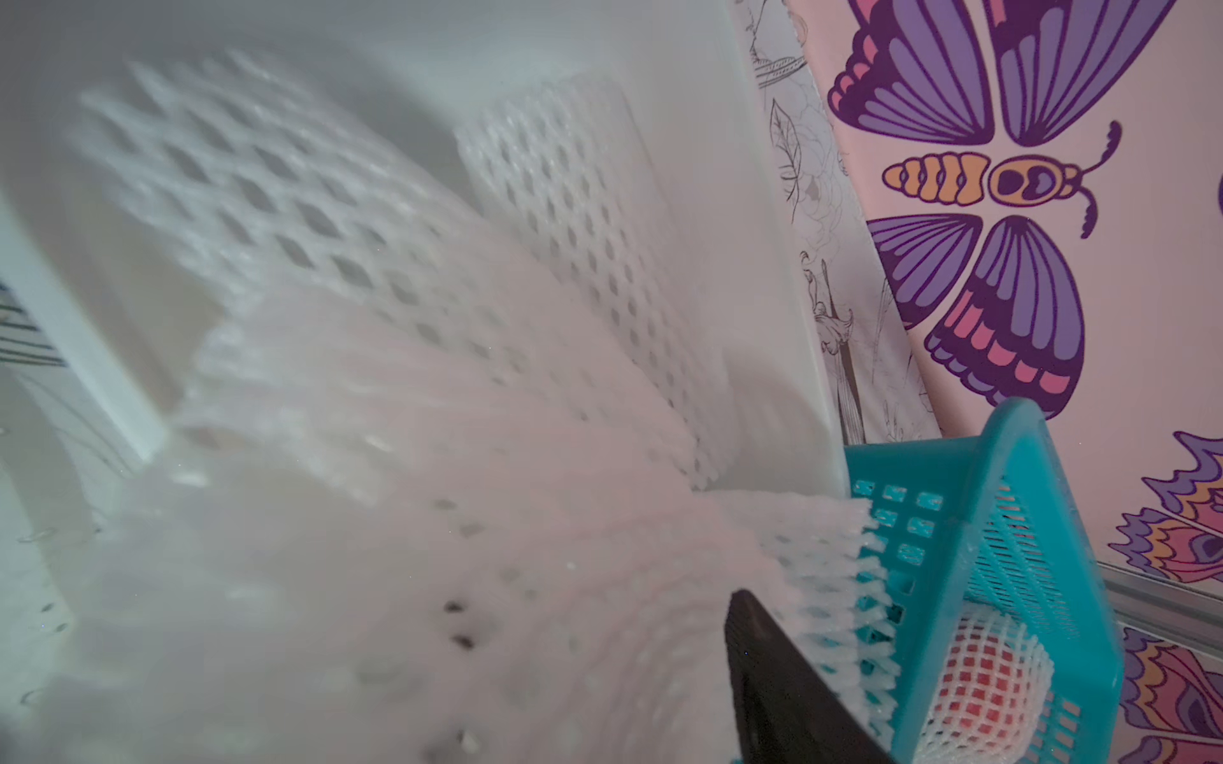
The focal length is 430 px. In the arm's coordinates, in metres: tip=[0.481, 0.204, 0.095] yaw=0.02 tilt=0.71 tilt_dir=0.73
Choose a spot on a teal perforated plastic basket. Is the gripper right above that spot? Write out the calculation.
Teal perforated plastic basket: at (970, 521)
Going straight down, the gripper lands at: (487, 512)
Gap right in the picture ~ 0.127 m
Gap up in the picture ~ 0.005 m, ignoring height (the point only appears below the landing spot because of the viewpoint)
Picture right, in the arm's axes = (cos(yaw), sin(yaw)) = (cos(0.02), sin(0.02)) = (1.000, 0.020)
Picture up, in the arm's axes = (-sin(yaw), cos(yaw)) = (-0.020, 1.000)
Move = gap right * picture right + gap up * picture up = 0.127 * (1.000, 0.020) + 0.005 * (-0.020, 1.000) = (0.127, 0.008) m
New position = tip + move = (0.481, 0.204) + (0.127, 0.008) = (0.608, 0.212) m
Distance to move = sqrt(0.127**2 + 0.008**2) = 0.127 m
Lined up (within 0.02 m)? 0.127 >= 0.02, so no
